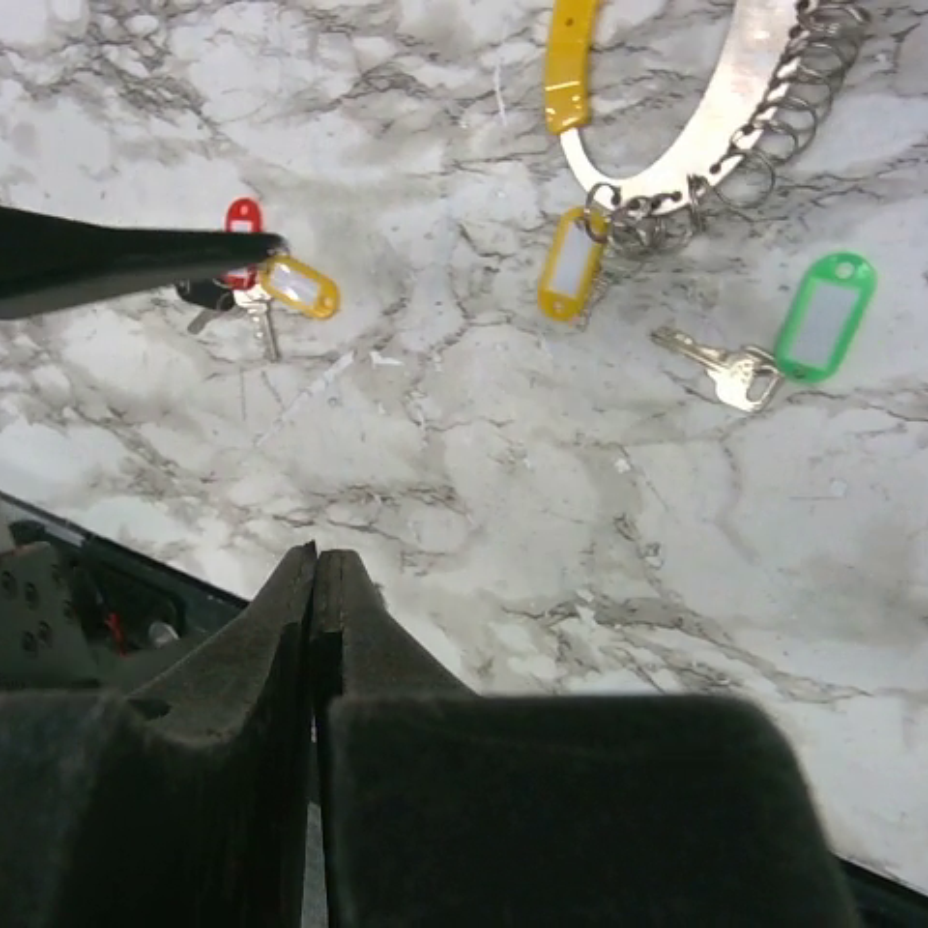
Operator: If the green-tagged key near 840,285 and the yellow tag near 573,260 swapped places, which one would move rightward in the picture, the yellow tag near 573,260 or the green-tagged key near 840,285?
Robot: The yellow tag
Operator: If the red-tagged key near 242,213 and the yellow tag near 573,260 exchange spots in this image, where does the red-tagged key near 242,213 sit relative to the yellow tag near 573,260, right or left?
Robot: Right
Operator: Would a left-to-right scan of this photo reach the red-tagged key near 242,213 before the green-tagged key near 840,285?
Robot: Yes
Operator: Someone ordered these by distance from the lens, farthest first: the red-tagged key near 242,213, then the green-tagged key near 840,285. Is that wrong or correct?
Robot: Correct
